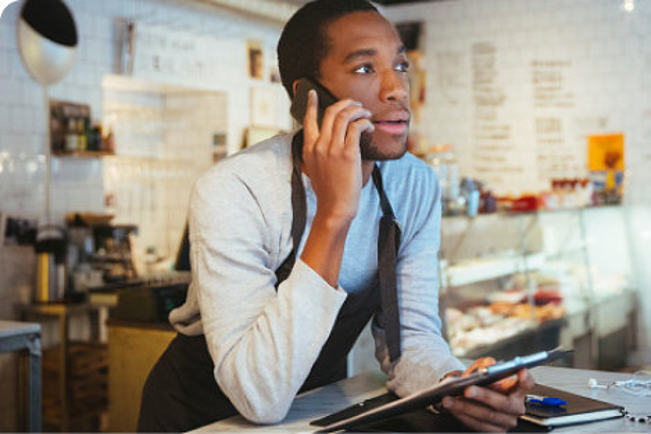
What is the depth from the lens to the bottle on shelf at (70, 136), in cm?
460.9
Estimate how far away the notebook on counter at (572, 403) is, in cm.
115.4
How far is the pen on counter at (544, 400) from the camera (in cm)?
119.8
